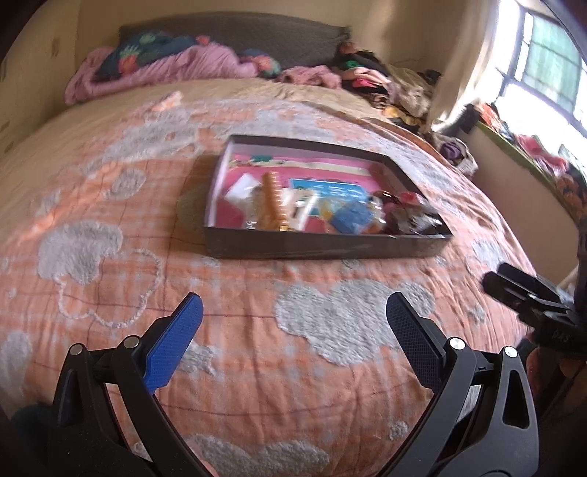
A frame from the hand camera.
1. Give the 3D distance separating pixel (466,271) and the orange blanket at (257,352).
302 millimetres
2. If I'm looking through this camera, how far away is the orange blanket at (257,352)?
157 millimetres
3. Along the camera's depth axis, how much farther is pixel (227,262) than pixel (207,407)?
87 millimetres
